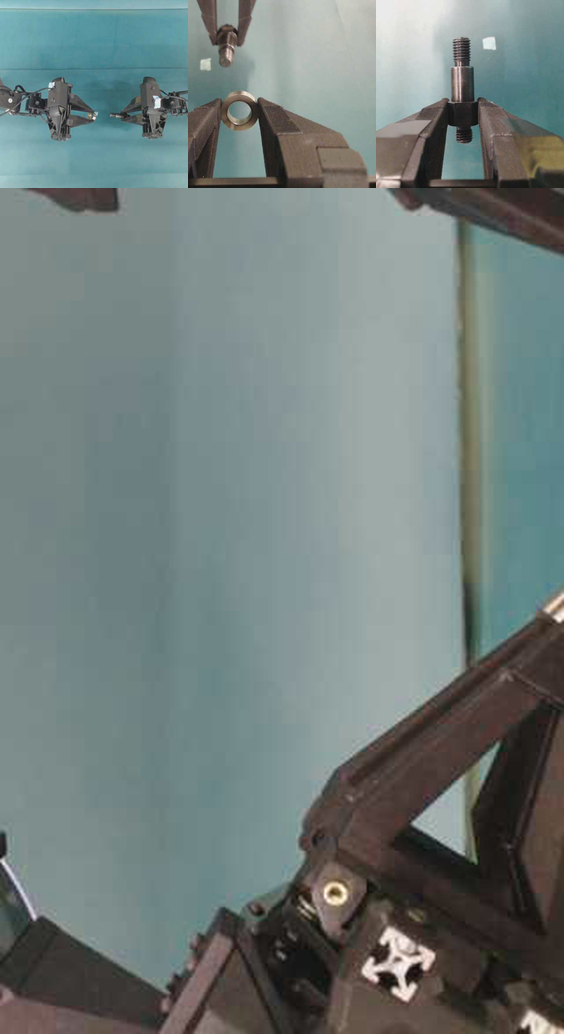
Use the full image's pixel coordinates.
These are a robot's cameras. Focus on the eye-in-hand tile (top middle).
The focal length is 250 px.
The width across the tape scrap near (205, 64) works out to 1.2 cm.
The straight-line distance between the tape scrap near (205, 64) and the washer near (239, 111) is 6.8 cm.
